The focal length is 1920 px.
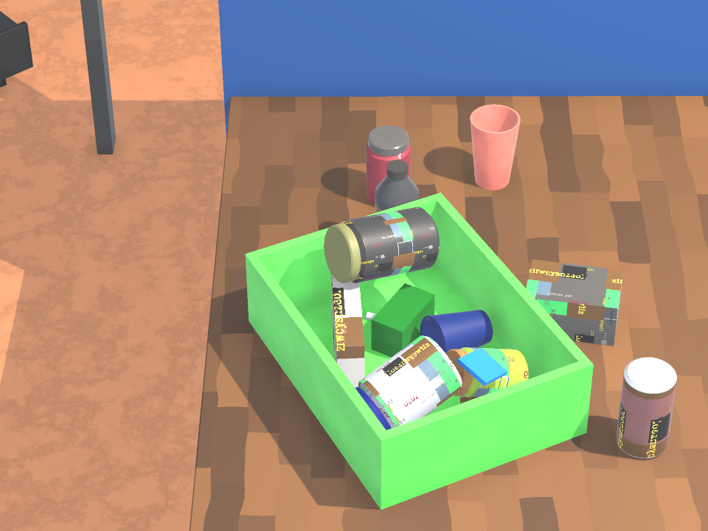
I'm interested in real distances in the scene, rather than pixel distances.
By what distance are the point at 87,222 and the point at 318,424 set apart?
1.422m

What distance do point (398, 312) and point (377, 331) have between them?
0.038 metres

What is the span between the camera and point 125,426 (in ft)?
11.017

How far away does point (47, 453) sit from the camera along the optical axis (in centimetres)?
330.8

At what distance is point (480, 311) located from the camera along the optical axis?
8.487 ft

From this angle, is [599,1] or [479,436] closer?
[479,436]

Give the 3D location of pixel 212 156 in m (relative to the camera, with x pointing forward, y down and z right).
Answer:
(3.973, -0.226, -0.294)

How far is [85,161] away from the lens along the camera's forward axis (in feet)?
12.998

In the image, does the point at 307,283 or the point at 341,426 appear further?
the point at 307,283

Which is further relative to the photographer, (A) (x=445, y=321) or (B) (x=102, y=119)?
(B) (x=102, y=119)

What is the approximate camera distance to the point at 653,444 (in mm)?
2429

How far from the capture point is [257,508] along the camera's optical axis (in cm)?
238.5

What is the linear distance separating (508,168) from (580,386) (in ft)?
1.771

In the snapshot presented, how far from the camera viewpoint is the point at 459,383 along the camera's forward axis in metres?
2.414

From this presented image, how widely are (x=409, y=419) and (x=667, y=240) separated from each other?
0.598 metres

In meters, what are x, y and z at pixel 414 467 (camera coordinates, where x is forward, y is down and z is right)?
(2.365, 0.250, 0.074)

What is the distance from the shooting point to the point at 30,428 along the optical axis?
335.6 centimetres
